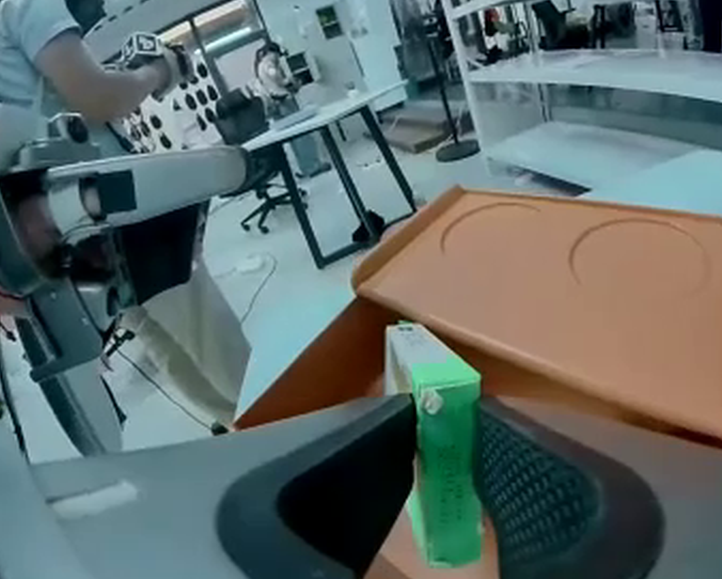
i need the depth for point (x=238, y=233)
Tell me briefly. Estimated at 295 centimeters.
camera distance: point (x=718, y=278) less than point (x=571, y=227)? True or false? true
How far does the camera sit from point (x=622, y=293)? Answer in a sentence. Point (x=622, y=293) sits about 13 centimeters away.
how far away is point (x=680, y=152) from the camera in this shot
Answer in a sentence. I'd say 91 centimeters.
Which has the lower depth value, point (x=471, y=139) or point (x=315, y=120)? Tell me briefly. Closer: point (x=315, y=120)
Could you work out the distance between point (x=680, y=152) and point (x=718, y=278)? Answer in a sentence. That's roughly 161 centimeters.
